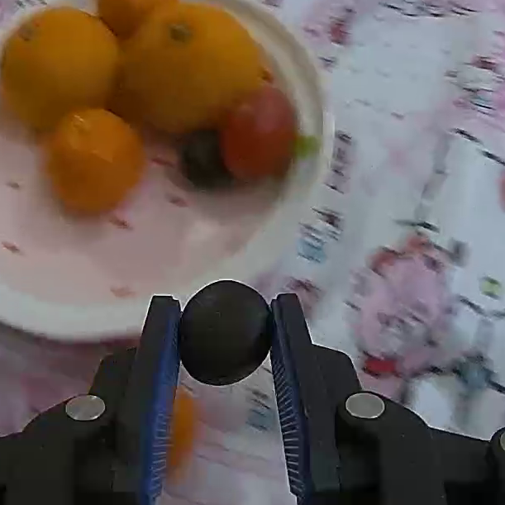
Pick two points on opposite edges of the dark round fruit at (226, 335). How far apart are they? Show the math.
Real span ≈ 2.4 cm
Edges: (226, 281), (226, 385)
Span in pixels = 385 - 281 = 104 px
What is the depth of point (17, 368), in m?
0.18
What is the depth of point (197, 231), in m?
0.21
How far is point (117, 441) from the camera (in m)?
0.07
